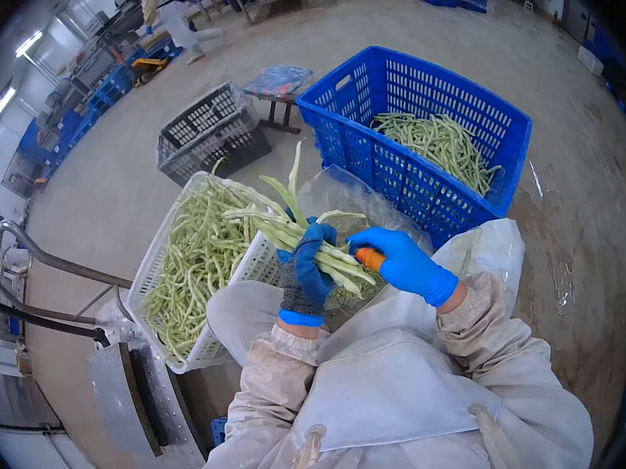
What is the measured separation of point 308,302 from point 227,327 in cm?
22.1

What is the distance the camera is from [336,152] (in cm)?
83.5

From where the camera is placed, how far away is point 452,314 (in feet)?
0.889

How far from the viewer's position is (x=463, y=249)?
16.59 inches

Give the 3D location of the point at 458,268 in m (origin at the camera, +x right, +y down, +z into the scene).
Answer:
(0.287, 0.063, 0.409)

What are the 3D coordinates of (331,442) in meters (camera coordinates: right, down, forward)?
(0.018, 0.187, 0.157)

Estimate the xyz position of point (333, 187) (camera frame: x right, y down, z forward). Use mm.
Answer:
(69, -160, 808)

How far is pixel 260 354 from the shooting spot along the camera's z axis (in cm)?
30.6

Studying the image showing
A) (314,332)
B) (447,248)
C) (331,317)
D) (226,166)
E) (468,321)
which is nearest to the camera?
(468,321)

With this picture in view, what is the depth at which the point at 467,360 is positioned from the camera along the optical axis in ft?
0.910

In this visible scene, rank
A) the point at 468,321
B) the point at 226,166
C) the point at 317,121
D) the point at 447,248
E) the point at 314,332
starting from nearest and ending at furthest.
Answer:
the point at 468,321 < the point at 314,332 < the point at 447,248 < the point at 317,121 < the point at 226,166

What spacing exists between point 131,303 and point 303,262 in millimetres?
851

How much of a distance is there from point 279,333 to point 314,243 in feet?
0.448

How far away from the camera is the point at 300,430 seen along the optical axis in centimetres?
18.8

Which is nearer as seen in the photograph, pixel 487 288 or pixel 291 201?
pixel 487 288

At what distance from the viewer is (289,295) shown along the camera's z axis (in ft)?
1.057

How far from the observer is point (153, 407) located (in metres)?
0.670

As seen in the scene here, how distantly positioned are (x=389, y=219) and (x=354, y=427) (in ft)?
2.254

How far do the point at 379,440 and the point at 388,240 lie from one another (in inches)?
9.29

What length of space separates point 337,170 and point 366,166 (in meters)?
0.132

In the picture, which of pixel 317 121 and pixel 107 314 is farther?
pixel 107 314

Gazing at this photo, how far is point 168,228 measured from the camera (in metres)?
0.787

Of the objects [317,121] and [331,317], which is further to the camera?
[331,317]
